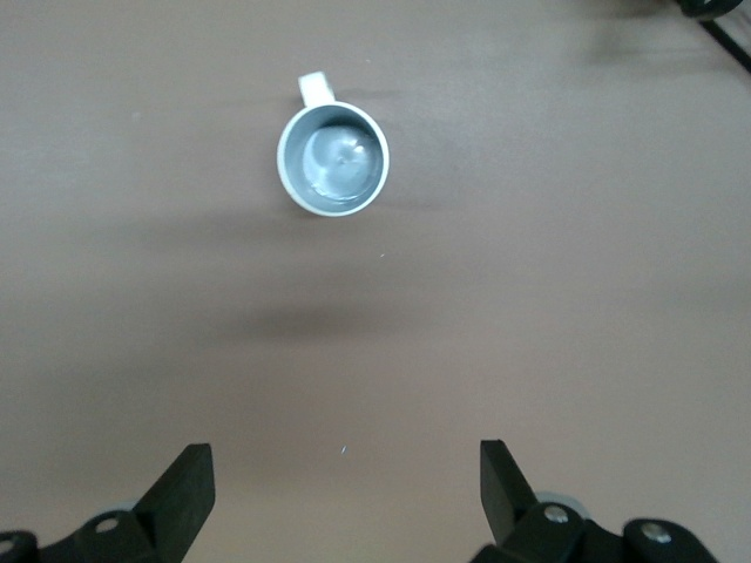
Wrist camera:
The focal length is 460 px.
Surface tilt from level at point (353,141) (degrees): 0
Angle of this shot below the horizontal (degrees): 75
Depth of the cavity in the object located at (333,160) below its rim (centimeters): 9.3
